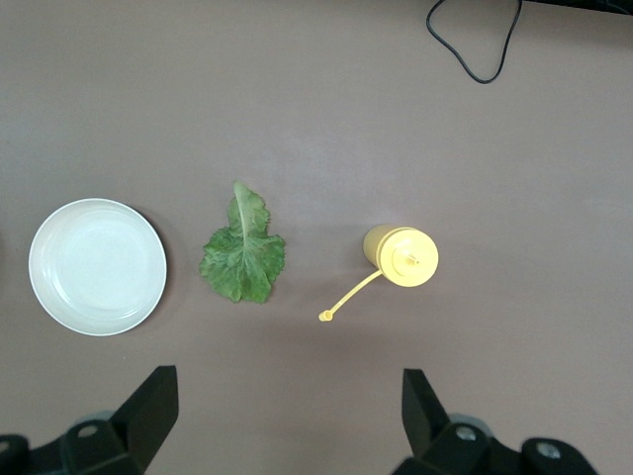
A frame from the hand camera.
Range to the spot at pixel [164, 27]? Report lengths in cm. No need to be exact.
55 cm

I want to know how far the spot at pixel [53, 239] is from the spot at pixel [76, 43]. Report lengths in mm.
287 mm

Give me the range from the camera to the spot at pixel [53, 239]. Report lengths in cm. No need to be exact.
55 cm

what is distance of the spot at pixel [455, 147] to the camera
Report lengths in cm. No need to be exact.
56 cm

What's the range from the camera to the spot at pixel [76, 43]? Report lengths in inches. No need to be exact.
22 in

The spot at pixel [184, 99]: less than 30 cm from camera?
No

